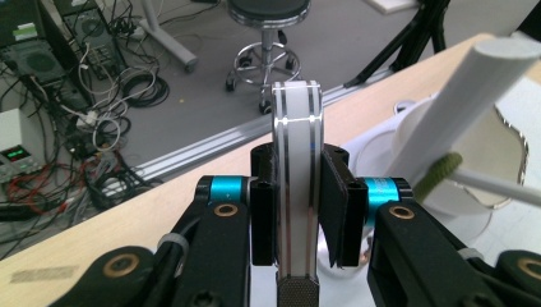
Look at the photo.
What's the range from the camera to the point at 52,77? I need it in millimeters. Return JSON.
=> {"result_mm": 1128}
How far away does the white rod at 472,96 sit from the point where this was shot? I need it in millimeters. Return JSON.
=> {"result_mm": 112}
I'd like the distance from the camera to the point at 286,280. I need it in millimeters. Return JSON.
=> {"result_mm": 91}
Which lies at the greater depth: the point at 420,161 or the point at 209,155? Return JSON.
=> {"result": "point at 209,155"}
